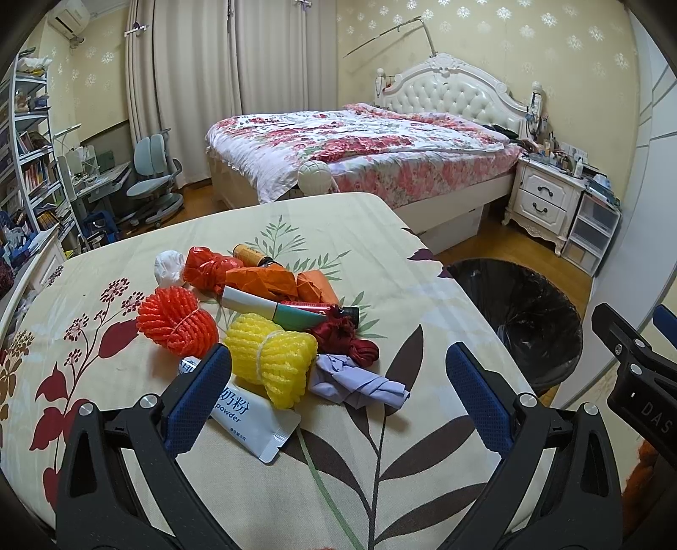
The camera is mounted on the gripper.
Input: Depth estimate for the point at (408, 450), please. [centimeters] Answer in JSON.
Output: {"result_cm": 14.2}
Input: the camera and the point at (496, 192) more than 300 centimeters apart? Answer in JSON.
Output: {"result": false}
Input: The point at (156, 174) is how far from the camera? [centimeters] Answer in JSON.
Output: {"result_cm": 187.6}
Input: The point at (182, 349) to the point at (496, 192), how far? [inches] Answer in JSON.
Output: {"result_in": 70.8}
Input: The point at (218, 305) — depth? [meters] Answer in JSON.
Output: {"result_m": 0.249}
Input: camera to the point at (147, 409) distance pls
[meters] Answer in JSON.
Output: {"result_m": 0.057}
